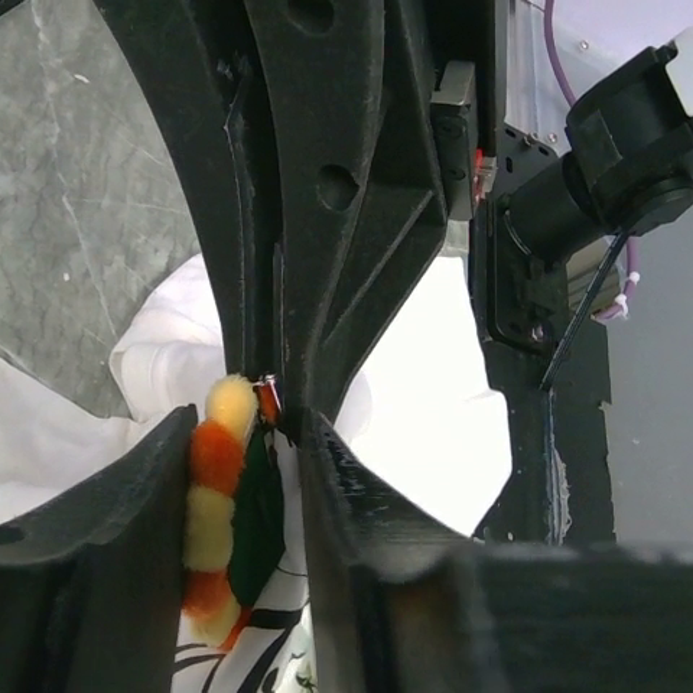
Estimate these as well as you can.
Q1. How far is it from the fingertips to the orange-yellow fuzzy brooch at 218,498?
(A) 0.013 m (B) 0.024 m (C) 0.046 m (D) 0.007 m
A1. (B) 0.024 m

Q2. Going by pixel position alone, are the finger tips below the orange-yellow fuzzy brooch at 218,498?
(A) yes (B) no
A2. (B) no

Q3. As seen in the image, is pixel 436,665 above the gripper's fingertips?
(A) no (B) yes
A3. (A) no

